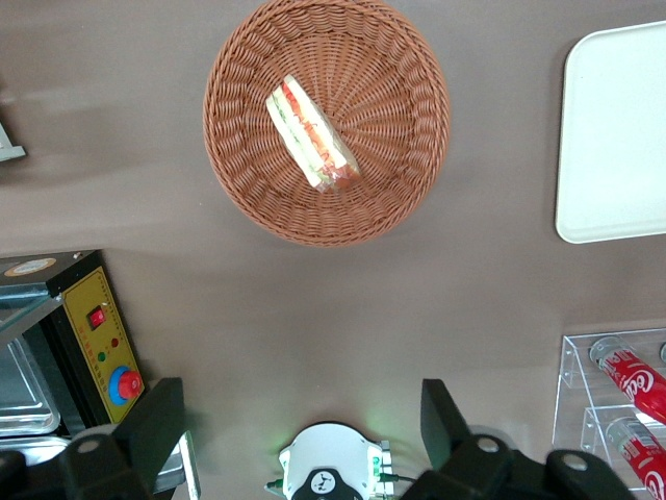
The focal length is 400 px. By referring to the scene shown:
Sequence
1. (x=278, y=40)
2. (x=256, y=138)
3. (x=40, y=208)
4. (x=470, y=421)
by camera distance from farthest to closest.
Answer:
1. (x=470, y=421)
2. (x=40, y=208)
3. (x=256, y=138)
4. (x=278, y=40)

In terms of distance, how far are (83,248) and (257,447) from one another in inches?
18.16

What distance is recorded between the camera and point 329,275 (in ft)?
2.00

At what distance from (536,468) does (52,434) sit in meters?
0.69

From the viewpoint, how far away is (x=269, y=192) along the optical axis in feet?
1.80

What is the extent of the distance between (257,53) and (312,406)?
55.9 centimetres

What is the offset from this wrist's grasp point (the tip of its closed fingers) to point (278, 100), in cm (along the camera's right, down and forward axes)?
(-5.6, -23.6, 31.5)

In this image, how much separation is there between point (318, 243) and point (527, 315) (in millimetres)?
347

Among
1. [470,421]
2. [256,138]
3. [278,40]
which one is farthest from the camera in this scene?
[470,421]

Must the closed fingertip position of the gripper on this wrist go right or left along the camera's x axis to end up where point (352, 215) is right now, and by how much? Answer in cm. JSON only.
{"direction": "right", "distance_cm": 3.4}

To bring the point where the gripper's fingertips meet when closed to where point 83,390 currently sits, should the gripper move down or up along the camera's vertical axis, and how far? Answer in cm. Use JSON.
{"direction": "down", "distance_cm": 13.2}

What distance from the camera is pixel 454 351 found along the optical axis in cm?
65.2

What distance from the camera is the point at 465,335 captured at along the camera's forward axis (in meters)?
0.64

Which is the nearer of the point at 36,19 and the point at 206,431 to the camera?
the point at 36,19

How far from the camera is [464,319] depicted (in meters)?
0.63

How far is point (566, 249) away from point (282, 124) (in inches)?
17.06

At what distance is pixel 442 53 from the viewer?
489 millimetres

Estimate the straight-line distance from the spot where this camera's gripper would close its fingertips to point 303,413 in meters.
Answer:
0.60

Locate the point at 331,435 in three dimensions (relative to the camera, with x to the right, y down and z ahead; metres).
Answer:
(-0.008, 0.305, 0.680)

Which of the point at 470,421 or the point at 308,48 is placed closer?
the point at 308,48

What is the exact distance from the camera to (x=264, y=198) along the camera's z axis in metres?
0.54

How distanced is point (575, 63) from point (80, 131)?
64.3cm

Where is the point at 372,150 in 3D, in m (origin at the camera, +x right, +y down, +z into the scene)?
(0.047, -0.137, 0.527)

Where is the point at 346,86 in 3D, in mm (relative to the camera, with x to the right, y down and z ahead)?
(12, -207, 496)

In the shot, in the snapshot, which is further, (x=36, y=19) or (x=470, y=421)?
(x=470, y=421)

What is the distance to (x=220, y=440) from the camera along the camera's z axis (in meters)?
0.75

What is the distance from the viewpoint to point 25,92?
1.733 ft
